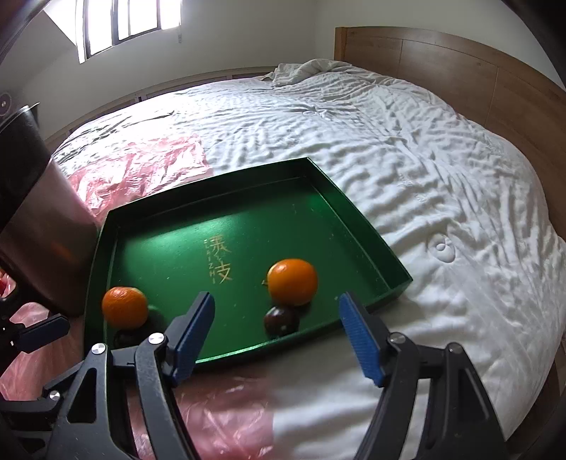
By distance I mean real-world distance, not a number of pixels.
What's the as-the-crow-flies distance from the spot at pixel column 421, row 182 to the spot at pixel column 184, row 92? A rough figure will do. It comes to 123 cm.
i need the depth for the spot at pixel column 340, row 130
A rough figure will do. That's 43 cm.
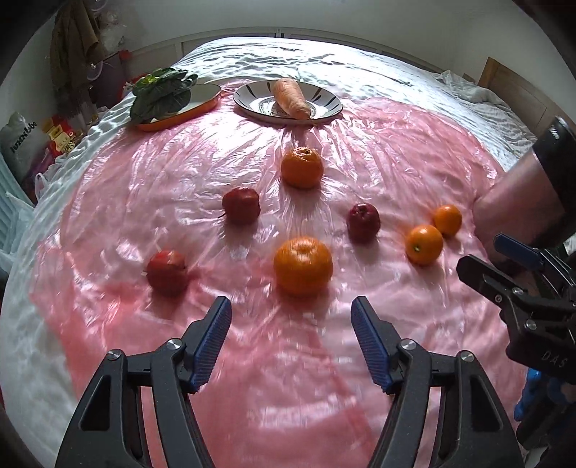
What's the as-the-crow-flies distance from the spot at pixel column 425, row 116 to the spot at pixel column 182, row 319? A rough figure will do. It comes to 57 cm.
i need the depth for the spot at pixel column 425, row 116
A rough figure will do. That's 38 cm.
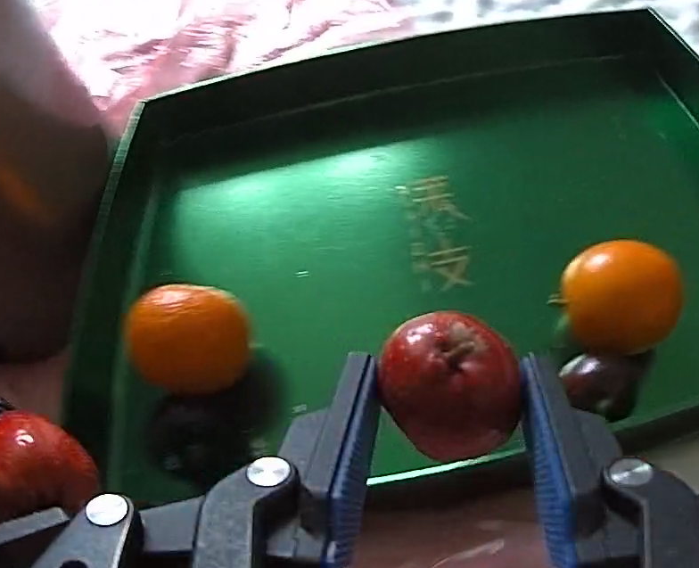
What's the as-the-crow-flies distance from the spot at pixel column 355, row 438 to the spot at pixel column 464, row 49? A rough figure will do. It comes to 24 cm.
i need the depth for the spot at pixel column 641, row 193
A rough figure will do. That's 22 cm.
